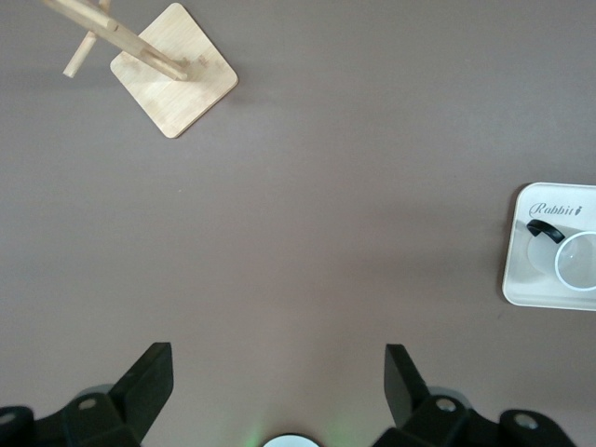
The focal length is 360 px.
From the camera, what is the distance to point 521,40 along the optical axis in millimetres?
579

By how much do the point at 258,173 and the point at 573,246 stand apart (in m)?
0.57

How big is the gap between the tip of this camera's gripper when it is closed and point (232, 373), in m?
0.60

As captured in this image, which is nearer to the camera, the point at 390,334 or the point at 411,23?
the point at 411,23

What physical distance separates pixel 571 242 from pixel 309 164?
0.48 meters

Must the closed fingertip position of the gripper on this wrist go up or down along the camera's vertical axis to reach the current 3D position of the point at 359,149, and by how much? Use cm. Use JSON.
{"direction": "up", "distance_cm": 19.6}

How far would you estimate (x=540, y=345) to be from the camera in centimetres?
66.6

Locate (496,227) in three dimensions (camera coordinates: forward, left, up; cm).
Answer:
(63.3, -34.6, 0.0)

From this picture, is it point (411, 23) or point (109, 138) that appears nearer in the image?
point (411, 23)

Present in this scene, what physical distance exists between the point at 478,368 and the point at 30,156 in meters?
0.92

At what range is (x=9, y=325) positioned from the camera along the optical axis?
0.70m

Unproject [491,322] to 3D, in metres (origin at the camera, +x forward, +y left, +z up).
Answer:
(0.663, -0.352, -0.176)

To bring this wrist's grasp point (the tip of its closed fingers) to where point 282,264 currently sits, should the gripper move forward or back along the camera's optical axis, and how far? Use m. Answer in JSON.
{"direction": "forward", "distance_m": 0.496}

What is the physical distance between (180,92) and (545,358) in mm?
816

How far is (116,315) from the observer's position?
692 millimetres

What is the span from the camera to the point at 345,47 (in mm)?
593

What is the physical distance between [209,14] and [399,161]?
15.80 inches

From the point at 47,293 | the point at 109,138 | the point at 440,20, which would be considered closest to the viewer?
the point at 440,20

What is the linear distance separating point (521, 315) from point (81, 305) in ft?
2.72

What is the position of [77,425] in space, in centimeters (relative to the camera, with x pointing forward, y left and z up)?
(9.7, 6.1, -5.4)

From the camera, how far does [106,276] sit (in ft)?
2.23

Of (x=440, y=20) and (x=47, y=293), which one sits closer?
(x=440, y=20)

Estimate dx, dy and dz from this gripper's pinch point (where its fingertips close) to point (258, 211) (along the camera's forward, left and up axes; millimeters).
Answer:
(482, 66, 90)

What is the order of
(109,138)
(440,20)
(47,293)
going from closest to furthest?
(440,20) < (109,138) < (47,293)

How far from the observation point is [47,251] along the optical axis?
0.68 meters

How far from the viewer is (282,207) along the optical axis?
0.64 meters

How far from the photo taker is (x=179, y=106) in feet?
2.01
